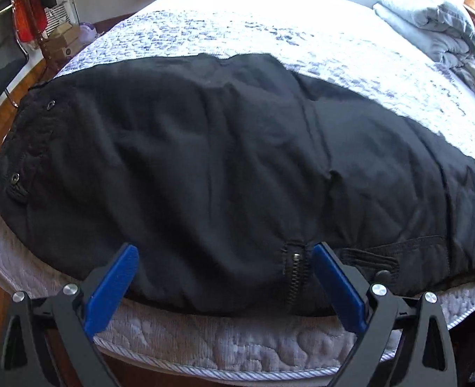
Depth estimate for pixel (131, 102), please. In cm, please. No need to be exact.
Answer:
15 centimeters
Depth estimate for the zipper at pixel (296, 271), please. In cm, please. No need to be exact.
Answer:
12 centimeters
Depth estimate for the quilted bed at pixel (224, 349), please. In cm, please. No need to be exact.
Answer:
13 centimeters
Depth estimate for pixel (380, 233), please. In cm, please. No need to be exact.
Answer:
13 centimeters
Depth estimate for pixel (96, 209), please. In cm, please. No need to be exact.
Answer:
14 centimeters
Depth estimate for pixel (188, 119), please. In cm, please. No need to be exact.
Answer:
15 centimeters
